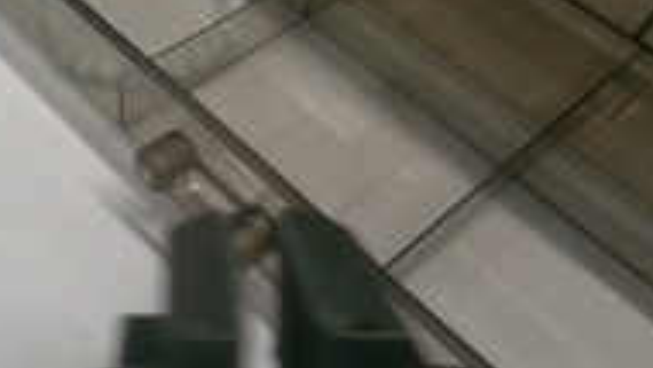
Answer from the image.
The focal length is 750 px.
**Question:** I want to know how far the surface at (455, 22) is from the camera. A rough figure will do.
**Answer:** 0.23 meters

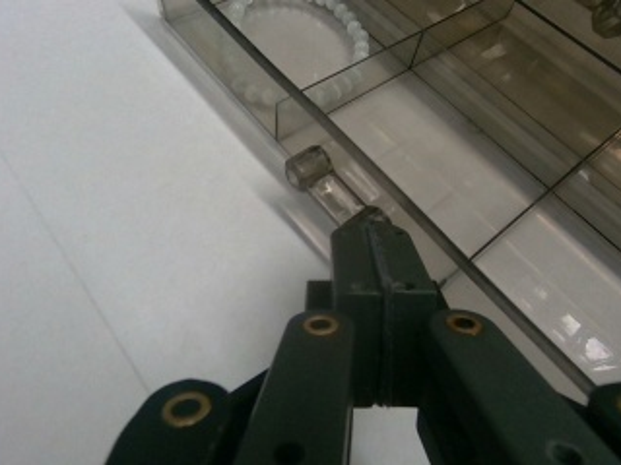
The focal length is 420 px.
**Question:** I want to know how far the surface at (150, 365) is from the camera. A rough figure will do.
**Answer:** 0.11 meters

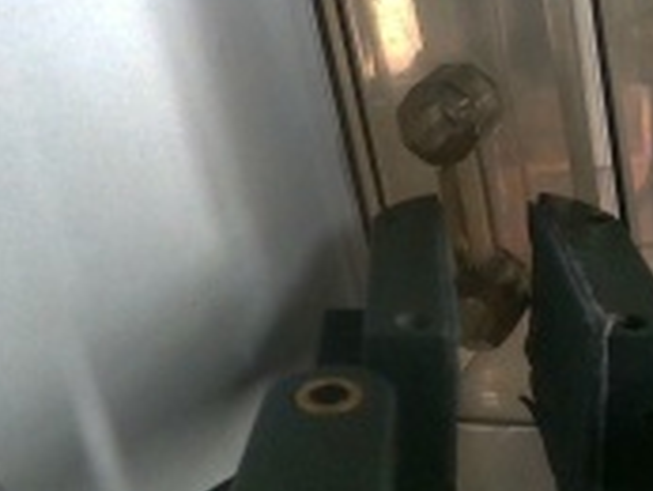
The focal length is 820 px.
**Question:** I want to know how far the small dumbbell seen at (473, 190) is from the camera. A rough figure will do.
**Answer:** 0.09 meters

